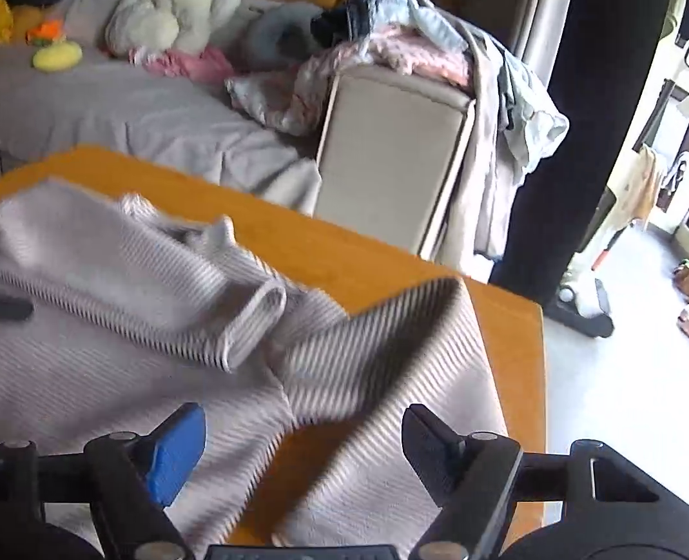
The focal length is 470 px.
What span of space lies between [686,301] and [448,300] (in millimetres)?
2705

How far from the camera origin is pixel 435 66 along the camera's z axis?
790mm

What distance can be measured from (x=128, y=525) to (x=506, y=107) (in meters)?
0.982

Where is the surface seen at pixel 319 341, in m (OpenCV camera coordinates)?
(-0.014, 0.036, 0.279)

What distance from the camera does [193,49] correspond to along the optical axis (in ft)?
4.375

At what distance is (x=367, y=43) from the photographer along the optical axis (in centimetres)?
78.3

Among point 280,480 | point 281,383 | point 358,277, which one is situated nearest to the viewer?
point 280,480

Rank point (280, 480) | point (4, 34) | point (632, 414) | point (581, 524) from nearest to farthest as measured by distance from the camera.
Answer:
point (581, 524) < point (280, 480) < point (632, 414) < point (4, 34)

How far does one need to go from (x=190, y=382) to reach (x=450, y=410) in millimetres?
149

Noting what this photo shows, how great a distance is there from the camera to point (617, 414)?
123.4 centimetres

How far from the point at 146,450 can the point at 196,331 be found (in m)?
0.208

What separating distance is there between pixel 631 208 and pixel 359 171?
3.619 feet

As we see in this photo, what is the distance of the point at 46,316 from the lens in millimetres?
272

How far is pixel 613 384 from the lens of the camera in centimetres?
136.0

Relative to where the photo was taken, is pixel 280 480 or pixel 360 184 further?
pixel 360 184

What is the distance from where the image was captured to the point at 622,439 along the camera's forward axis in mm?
1147

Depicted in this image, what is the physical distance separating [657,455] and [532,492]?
55.97 inches

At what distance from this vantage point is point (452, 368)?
0.265m

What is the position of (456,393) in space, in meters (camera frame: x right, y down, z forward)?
(0.064, 0.063, 0.262)

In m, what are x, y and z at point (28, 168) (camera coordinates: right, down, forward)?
(-0.368, -0.137, 0.468)

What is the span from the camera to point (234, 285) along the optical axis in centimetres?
34.0

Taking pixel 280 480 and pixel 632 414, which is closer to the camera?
pixel 280 480
